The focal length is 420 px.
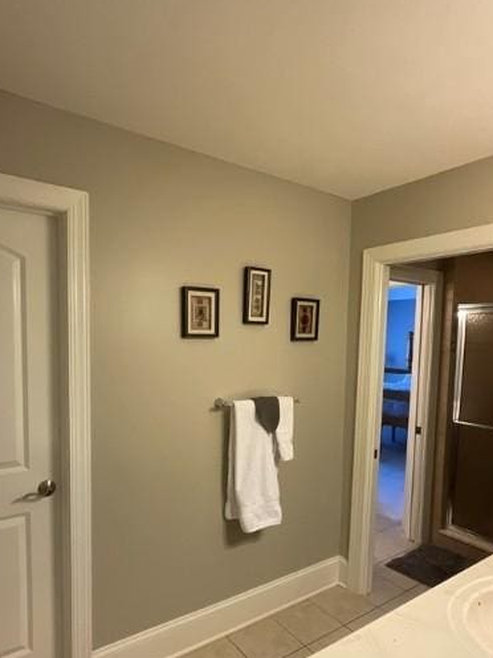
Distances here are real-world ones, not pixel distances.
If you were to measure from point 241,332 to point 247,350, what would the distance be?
0.32 ft

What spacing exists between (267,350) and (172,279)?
634 millimetres

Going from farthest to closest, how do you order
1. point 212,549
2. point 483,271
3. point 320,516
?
1. point 483,271
2. point 320,516
3. point 212,549

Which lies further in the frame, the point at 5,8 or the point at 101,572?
the point at 101,572

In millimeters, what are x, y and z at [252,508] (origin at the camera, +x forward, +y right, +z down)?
(1988, 27, 880)

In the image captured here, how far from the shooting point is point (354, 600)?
7.81ft

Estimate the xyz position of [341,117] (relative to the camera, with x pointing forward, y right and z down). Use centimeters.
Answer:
(171, 34, -77)

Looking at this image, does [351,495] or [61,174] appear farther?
[351,495]

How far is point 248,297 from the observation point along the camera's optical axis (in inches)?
82.3

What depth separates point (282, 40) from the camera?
4.26ft

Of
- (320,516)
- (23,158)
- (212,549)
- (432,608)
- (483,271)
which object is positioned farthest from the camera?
(483,271)

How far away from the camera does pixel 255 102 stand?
5.25ft

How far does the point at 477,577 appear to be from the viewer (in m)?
1.25

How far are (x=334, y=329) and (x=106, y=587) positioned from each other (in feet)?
5.81

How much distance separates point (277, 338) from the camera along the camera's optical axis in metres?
2.24

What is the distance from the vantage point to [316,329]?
2.40 metres

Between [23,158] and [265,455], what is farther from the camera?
[265,455]

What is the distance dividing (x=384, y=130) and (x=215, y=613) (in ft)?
7.56

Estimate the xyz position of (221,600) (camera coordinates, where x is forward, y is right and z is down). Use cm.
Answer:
(202, -13, 138)

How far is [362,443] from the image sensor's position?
2.43 meters

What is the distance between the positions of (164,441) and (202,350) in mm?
442

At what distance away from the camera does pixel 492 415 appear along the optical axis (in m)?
2.89

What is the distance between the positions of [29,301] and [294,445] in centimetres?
153
